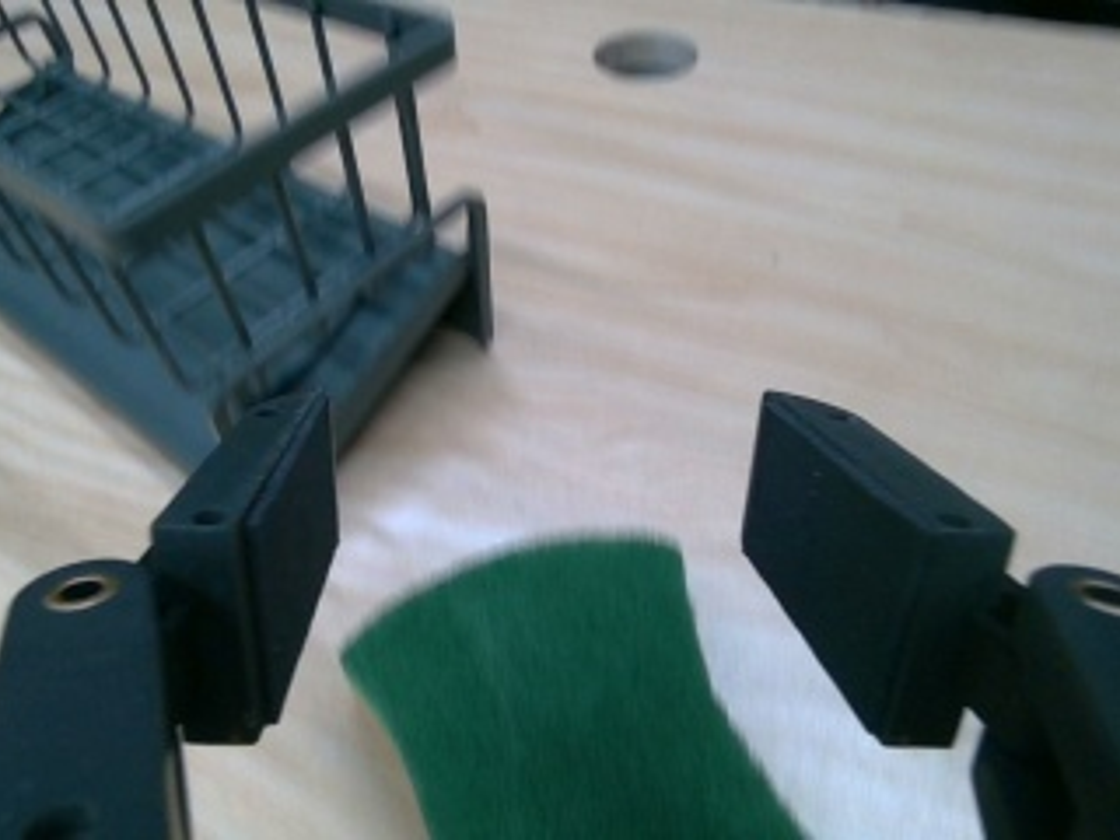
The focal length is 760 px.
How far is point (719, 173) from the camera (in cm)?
29.7
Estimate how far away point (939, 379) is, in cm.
22.3
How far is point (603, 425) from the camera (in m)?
0.222
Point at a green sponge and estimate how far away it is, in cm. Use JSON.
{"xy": [565, 691], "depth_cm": 14.3}
